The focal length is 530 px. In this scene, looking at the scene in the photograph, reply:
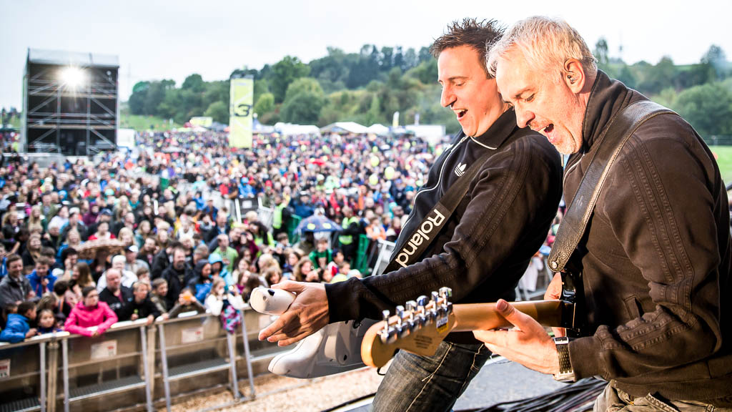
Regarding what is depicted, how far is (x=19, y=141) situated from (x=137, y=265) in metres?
19.6

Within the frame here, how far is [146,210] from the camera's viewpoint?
32.1 ft

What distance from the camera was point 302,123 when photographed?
47.8 meters

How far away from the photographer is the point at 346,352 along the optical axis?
1520 mm

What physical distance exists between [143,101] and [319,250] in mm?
29702

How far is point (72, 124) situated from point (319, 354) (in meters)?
25.8

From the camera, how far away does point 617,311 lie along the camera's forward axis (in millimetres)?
1199

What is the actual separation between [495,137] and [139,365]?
477 cm

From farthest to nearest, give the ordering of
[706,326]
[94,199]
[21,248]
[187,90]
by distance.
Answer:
[187,90]
[94,199]
[21,248]
[706,326]

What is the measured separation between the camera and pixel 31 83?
71.6 feet

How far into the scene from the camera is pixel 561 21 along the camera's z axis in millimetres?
1242

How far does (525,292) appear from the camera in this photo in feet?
24.8

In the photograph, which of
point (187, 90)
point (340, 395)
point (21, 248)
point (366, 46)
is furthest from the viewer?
point (366, 46)

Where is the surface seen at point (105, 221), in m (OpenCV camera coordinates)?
(-4.17, 0.25, 8.51)

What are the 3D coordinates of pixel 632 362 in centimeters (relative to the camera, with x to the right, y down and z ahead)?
(52, 31, 104)

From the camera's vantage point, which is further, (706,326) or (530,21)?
(530,21)

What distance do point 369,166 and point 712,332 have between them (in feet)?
63.3

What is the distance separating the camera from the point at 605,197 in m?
1.11

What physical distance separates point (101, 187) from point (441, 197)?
1339 cm

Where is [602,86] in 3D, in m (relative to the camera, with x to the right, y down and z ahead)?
(0.54, -0.28, 1.22)

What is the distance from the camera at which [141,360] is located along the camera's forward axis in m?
5.19

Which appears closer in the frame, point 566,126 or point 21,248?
point 566,126
